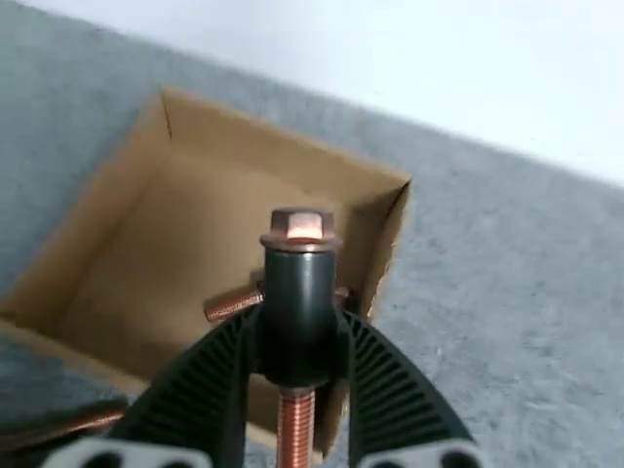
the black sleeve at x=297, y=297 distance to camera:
0.107 m.
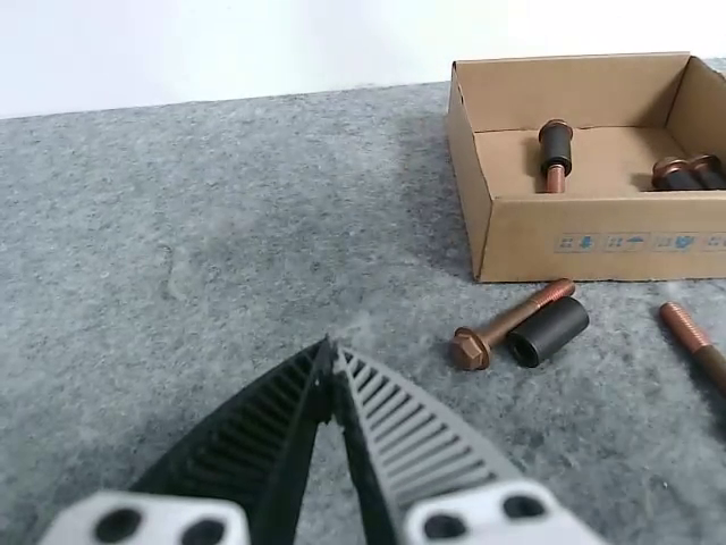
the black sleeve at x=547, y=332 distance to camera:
0.217 m.
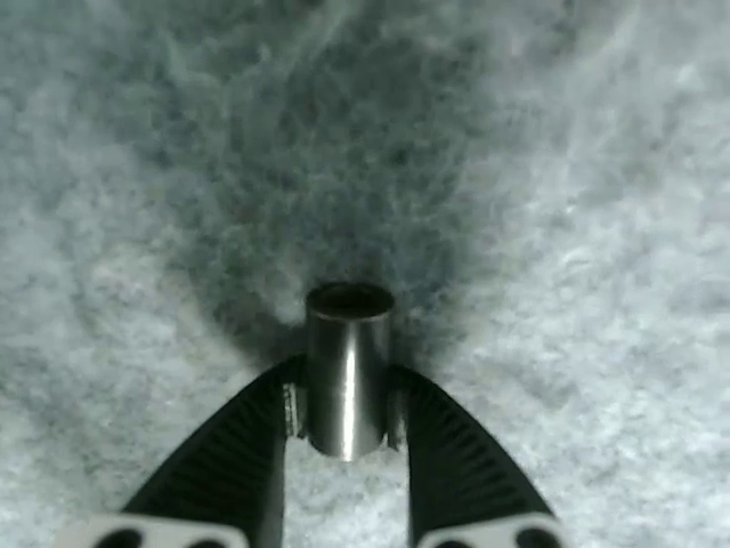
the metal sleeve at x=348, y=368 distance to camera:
0.098 m.
